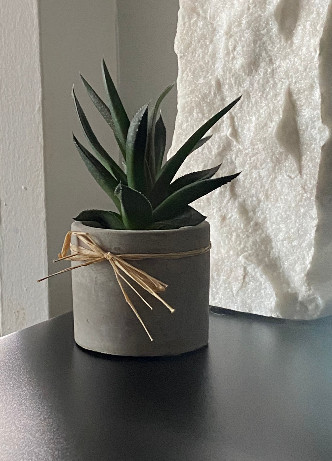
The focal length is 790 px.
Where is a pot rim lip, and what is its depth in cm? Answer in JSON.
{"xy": [150, 230], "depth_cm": 51.3}
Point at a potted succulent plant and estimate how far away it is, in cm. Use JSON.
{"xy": [141, 234], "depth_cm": 50.8}
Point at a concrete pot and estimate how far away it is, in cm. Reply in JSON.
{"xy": [115, 312], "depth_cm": 51.3}
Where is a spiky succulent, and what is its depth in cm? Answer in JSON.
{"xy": [143, 167], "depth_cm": 52.3}
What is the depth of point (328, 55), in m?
0.541
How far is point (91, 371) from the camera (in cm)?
50.0
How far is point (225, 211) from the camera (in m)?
0.606
